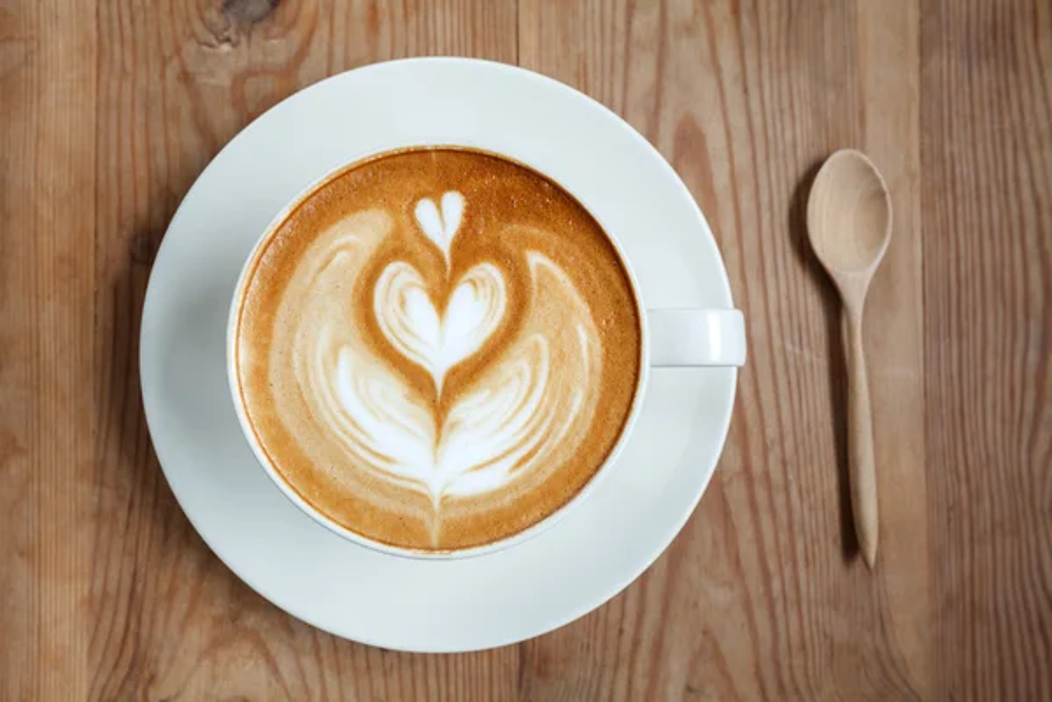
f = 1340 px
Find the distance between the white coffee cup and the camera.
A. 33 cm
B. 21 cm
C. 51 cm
A. 33 cm
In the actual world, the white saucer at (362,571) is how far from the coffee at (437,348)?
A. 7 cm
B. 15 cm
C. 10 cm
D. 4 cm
A. 7 cm
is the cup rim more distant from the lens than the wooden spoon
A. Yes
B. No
B. No
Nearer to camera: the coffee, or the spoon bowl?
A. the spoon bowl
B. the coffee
B. the coffee
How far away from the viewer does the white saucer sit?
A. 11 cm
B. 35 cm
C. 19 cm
B. 35 cm
